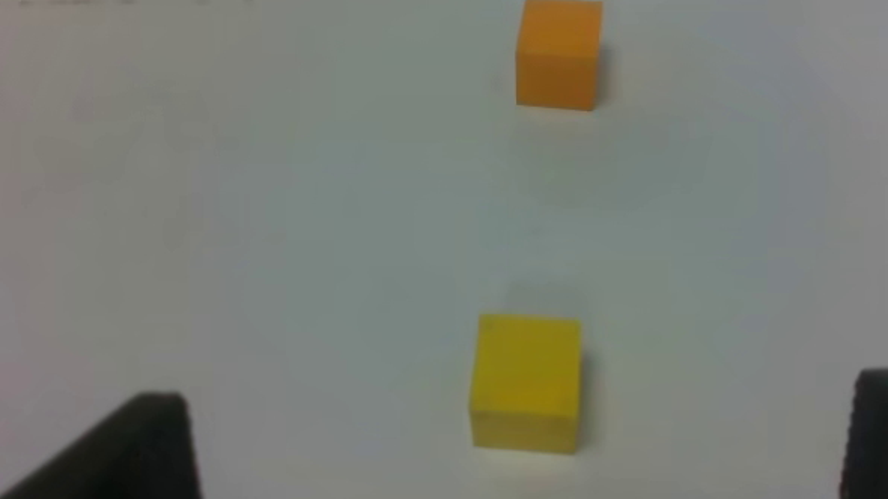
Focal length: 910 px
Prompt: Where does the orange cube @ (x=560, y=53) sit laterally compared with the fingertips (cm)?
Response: I'd say 3.7 centimeters to the right.

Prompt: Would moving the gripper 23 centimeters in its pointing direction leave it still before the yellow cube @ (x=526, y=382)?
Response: No

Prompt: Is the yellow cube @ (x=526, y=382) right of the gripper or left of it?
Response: right

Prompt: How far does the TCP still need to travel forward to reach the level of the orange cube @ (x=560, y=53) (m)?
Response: Something like 0.264 meters.

